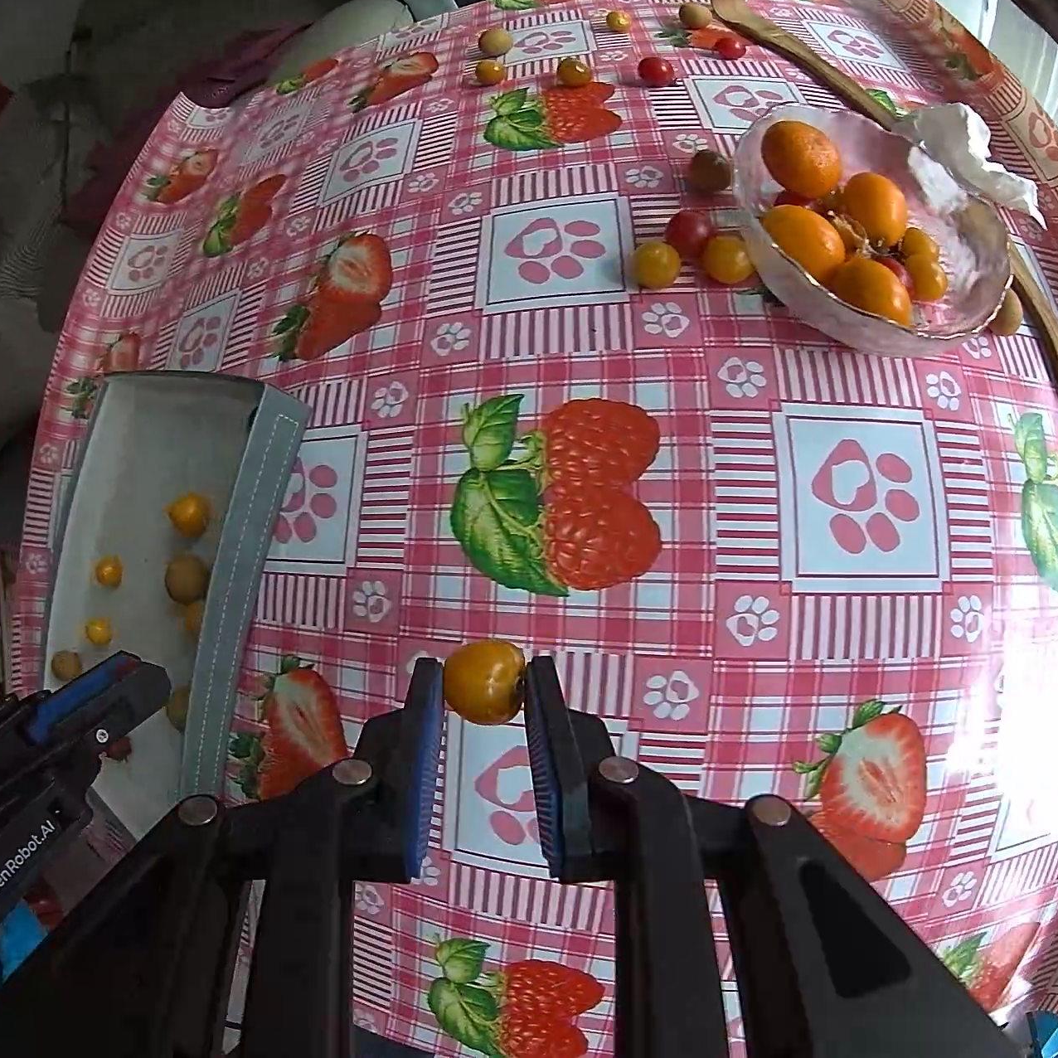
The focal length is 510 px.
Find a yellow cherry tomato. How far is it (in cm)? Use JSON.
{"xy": [482, 677], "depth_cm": 11.9}
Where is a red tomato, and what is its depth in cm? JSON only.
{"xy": [689, 229], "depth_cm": 17.5}
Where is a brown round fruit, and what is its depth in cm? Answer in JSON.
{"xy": [186, 573], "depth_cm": 24.0}
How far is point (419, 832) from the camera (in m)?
0.070
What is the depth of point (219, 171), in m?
0.361
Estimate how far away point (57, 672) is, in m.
0.291
